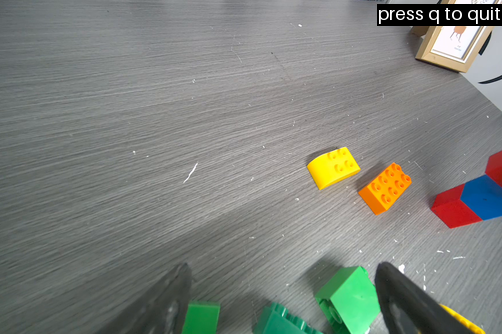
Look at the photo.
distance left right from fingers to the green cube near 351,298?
Right by 5.5 centimetres.

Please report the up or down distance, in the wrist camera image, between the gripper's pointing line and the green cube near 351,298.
Down by 6.6 centimetres.

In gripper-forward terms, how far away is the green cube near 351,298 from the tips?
2.8 centimetres.

